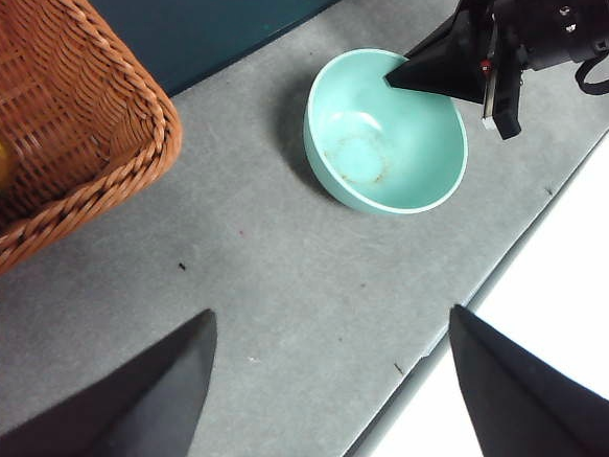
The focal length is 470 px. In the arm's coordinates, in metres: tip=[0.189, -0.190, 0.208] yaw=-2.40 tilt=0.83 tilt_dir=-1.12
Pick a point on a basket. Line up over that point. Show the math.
Basket: pixel (91, 127)
Where the gripper would land: (243, 379)
Gap right in the image ≈ -0.107 m
Gap up in the image ≈ 0.140 m
Image right, in the arm's axes = (cos(yaw), sin(yaw)) = (cos(-2.40), sin(-2.40)) = (-0.737, -0.675)
Image up, in the arm's axes = (-sin(yaw), cos(yaw)) = (0.675, -0.737)
Move = gap right × image right + gap up × image up = -0.107 × (-0.737, -0.675) + 0.140 × (0.675, -0.737) = (0.173, -0.031) m
Target = tip + move = (0.189, -0.190) + (0.173, -0.031) = (0.362, -0.221) m
Length of the move = √(0.173² + (-0.031)²) = 0.176 m
Lined up before the move (within 0.02 m)? 0.176 ≥ 0.02, so no
